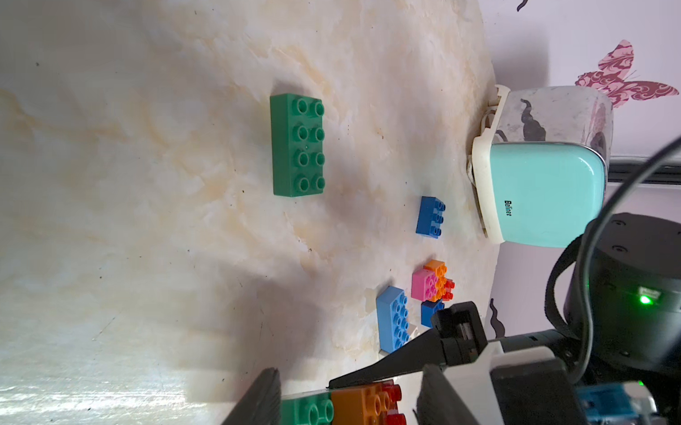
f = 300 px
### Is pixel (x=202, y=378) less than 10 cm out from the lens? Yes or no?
No.

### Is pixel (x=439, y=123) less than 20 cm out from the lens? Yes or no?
No.

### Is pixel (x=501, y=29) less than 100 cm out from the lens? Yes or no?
Yes.

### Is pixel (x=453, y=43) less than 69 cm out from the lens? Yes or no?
Yes.

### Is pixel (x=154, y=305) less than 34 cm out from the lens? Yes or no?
Yes.

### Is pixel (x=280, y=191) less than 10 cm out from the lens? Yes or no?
No.

